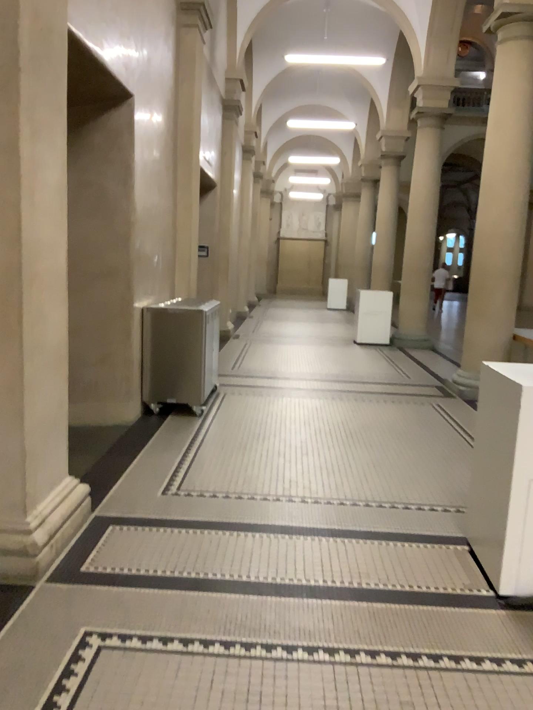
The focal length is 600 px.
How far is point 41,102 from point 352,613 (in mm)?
2613

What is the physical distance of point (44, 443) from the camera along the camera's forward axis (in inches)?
113

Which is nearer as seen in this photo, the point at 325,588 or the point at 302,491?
the point at 325,588

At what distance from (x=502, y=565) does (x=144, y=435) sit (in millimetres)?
3067

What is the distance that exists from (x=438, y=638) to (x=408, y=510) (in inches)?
49.0

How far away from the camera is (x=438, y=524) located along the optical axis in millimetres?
3428

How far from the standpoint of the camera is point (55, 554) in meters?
2.84

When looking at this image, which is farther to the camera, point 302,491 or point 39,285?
point 302,491

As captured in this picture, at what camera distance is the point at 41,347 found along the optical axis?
2732 millimetres

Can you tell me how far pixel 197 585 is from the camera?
106 inches

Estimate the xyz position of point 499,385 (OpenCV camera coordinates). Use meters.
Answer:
(1.10, 0.16, 2.83)

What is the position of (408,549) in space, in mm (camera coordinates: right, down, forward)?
(734, 1026, 3113)

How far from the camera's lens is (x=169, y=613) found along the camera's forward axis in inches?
97.5

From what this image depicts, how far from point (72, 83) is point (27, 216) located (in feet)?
6.62

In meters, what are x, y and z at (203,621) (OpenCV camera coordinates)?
(-0.26, 1.09, 2.43)

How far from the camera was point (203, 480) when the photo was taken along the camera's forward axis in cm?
399

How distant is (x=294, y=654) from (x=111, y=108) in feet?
13.8

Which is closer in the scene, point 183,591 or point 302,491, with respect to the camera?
point 183,591

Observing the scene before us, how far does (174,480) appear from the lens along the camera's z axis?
3965 millimetres

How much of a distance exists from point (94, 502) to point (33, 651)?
1390 millimetres

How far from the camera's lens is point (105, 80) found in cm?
427
